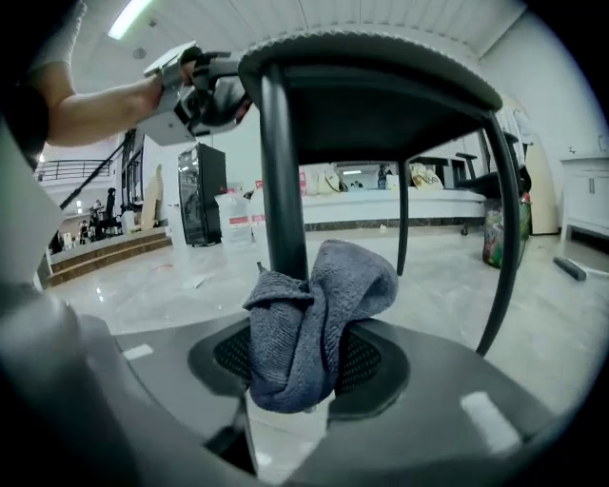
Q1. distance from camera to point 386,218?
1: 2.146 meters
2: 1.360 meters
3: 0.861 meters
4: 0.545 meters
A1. 2

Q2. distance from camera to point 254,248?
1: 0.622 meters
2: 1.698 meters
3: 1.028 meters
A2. 3

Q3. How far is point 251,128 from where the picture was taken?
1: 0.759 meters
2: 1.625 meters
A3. 2

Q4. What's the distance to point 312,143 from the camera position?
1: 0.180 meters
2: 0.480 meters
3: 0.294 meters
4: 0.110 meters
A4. 3

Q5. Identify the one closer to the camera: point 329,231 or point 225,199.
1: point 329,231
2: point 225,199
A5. 2

